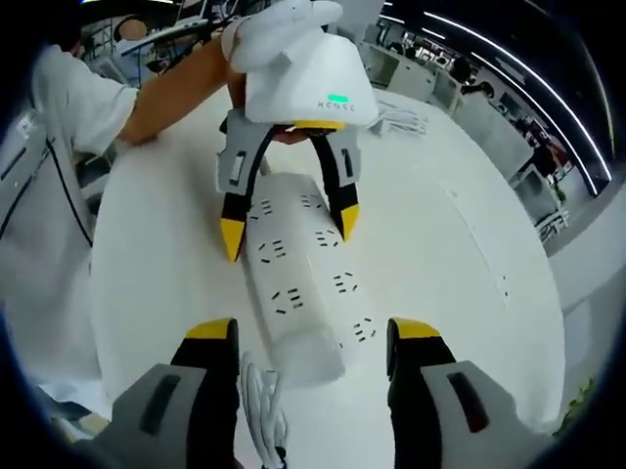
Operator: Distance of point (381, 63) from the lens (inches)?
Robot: Close to 87.4 inches.
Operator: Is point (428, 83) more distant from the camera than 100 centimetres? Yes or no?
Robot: Yes.
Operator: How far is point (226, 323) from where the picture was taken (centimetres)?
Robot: About 9.7 centimetres.
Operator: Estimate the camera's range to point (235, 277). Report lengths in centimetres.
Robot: 18.4 centimetres, roughly.
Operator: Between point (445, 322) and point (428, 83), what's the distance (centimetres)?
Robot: Roughly 286.9 centimetres.
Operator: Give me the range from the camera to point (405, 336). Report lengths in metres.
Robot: Maybe 0.081 metres.
